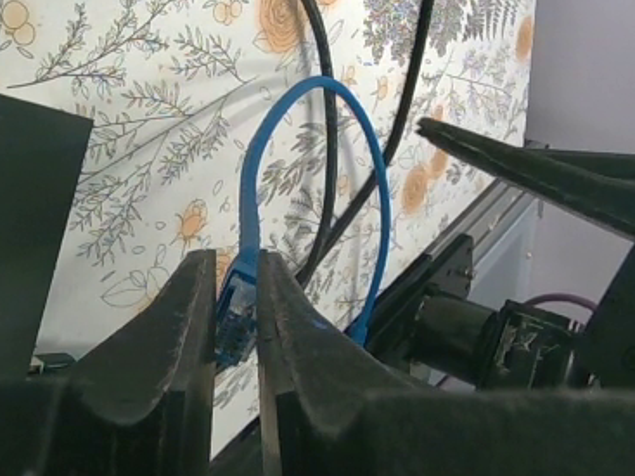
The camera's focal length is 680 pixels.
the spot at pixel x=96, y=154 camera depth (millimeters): 265
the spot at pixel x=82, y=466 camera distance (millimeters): 44
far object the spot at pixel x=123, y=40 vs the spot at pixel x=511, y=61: spot at pixel x=511, y=61
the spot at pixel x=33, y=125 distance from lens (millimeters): 209
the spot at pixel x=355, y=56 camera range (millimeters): 404
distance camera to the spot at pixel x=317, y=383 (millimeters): 79
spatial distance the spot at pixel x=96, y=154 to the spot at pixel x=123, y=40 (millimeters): 47
